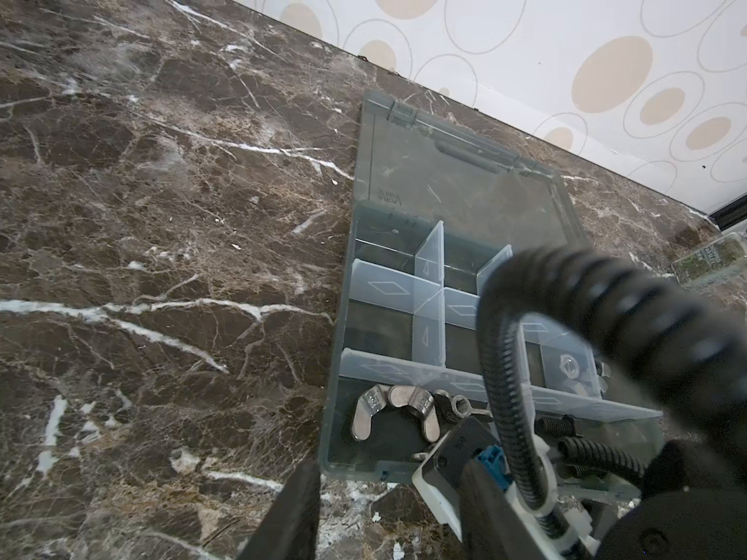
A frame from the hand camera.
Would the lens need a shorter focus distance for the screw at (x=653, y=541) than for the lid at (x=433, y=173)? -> Yes
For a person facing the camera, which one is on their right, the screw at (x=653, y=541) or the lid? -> The lid
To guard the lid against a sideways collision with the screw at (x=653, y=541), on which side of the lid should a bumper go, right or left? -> Right
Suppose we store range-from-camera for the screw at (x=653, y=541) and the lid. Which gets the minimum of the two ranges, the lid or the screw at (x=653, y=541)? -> The screw
